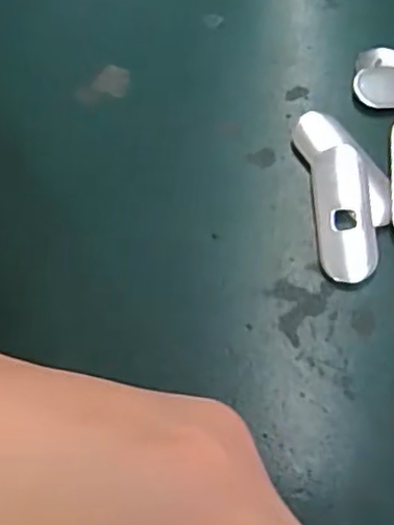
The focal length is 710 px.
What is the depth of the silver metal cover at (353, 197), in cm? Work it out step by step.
Edges: (335, 146), (352, 284)
Physical size ≈ 4.8 cm
Size in pixels = √((352 - 335)² + (284 - 146)²) = 139 px
Distance from the camera = focal length × physical size / size in pixels = 710 × 4.8 / 139 = 24.5 cm
